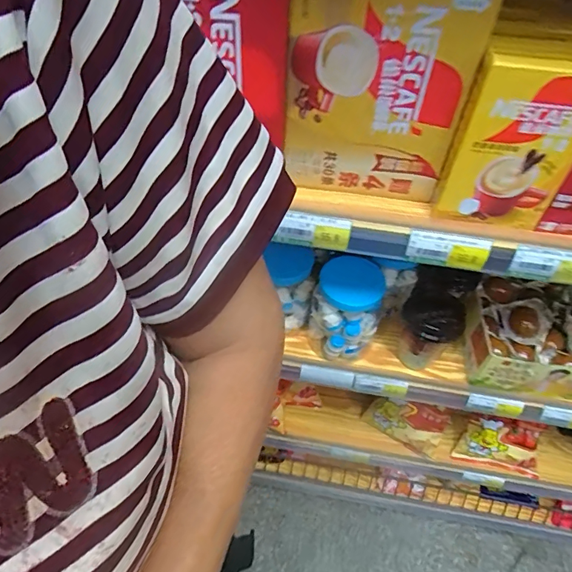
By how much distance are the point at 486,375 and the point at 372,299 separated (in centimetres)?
20.9

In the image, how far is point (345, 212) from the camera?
18.62 inches

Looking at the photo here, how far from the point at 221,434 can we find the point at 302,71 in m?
0.31

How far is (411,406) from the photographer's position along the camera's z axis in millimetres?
866

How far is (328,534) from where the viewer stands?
115.8 centimetres

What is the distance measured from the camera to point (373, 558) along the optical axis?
1.13 metres

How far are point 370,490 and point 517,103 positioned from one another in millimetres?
996

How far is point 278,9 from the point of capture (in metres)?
0.36

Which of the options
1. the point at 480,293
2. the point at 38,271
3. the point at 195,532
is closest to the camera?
the point at 38,271

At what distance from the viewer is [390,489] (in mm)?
1104

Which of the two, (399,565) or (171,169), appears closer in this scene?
(171,169)

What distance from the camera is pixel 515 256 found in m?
0.45

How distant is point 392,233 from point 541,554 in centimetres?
113.5

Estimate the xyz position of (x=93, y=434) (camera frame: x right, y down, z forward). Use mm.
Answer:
(-78, 60, 182)

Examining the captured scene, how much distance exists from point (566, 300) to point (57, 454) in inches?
29.44

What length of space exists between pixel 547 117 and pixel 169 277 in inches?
13.17

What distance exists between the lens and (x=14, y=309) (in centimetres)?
15.6

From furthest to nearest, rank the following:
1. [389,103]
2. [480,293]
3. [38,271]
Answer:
1. [480,293]
2. [389,103]
3. [38,271]

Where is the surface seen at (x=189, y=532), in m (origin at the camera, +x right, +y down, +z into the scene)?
(-0.054, 0.139, 0.255)

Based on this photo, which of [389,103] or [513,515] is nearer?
[389,103]

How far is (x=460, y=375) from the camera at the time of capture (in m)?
0.69

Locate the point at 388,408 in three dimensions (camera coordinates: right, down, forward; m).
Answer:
(0.201, 0.241, 0.890)

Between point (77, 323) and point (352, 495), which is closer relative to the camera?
point (77, 323)
